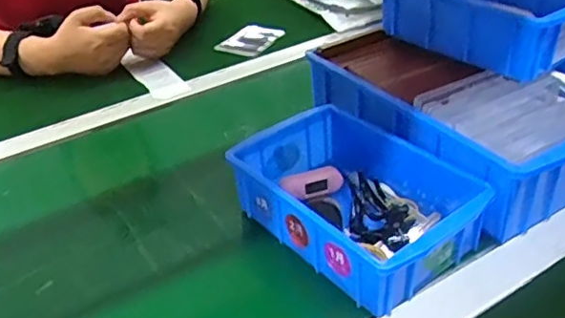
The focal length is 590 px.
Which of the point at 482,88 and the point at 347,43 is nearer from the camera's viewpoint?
the point at 482,88

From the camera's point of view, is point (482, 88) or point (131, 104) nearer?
point (482, 88)

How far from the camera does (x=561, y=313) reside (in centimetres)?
46.2

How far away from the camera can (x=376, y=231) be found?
19.62 inches

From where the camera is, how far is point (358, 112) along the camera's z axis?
0.606 meters

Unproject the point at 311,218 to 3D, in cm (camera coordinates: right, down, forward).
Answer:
(2.2, 4.6, 45.9)

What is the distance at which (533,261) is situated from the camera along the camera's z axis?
2.361 ft

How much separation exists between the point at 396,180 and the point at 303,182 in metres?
0.088

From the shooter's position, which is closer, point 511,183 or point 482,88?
point 511,183

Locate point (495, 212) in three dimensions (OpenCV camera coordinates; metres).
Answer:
(0.176, 0.044, 0.495)

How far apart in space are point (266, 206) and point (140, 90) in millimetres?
335

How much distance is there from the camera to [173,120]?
699mm

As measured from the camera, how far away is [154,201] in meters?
0.574

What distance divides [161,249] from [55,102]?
0.346 metres

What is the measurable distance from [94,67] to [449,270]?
53.3cm

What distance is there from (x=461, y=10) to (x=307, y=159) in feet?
0.671

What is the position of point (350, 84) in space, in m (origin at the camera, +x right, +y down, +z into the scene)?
(0.068, -0.075, 0.593)

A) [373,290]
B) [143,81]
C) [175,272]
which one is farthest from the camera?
[143,81]

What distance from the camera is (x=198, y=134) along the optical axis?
69.3 cm

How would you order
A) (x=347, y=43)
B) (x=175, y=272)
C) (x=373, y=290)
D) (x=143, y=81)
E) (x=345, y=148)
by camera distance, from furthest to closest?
(x=143, y=81)
(x=347, y=43)
(x=345, y=148)
(x=175, y=272)
(x=373, y=290)

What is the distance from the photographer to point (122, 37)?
30.73 inches

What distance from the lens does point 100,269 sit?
0.509 metres

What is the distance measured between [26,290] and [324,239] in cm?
25.5
